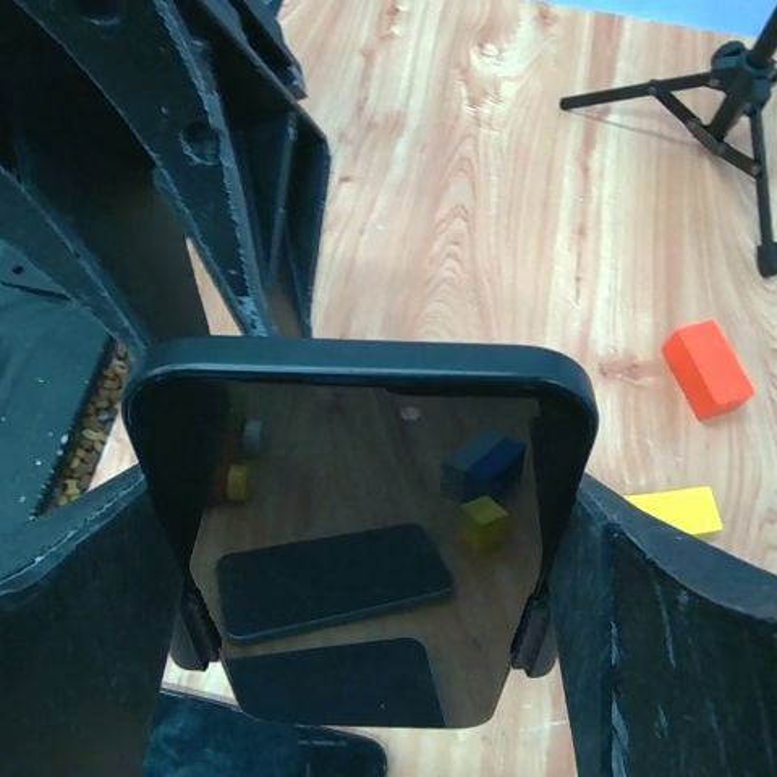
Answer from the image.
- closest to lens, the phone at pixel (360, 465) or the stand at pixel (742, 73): The phone
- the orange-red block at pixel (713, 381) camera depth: 39.0cm
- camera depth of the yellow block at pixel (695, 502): 37.1cm
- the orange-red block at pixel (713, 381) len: 5.3cm
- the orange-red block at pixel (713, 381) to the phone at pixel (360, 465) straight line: 33.5cm
